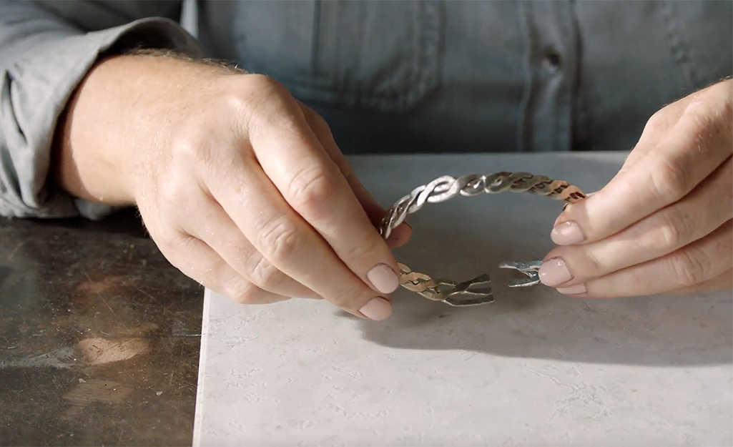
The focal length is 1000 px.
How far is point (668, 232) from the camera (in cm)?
36.3
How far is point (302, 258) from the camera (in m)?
0.344
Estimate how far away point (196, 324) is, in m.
0.391
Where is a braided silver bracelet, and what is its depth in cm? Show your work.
Location: (470, 189)
Edge pixels: (400, 279), (563, 181)
Span in pixels = sqrt((563 - 400)**2 + (279 - 181)**2) = 190 px
Physical span ~ 6.8 cm
Distance = focal length * physical span / span in pixels = 1000 * 6.8 / 190 = 35.8 cm
